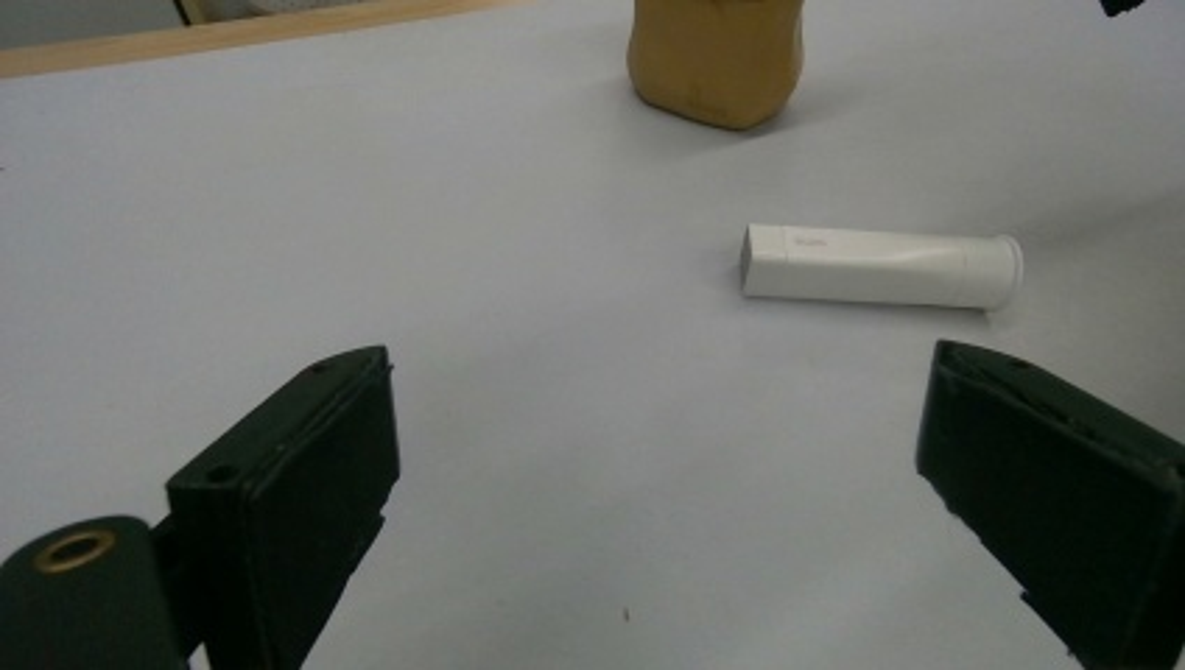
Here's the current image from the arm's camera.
Input: Which is closer: the tube, the cup?
Output: The tube.
Input: Grasp planning: width of the tube?
Output: 2.4 cm.
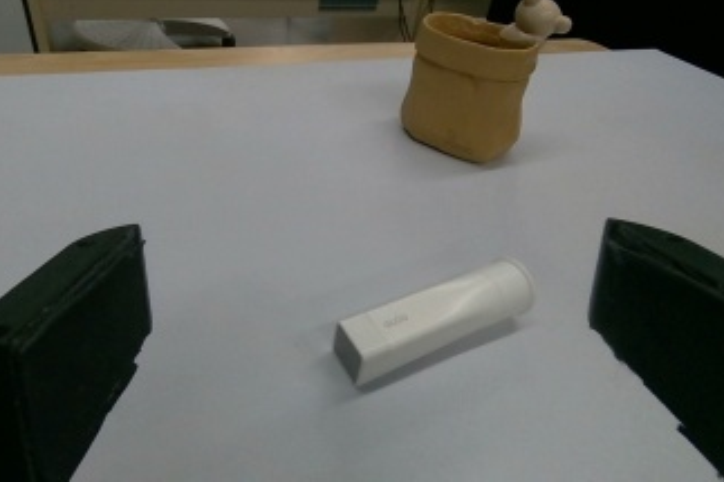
Input: Grasp planning: width of the cup?
Output: 7.3 cm.
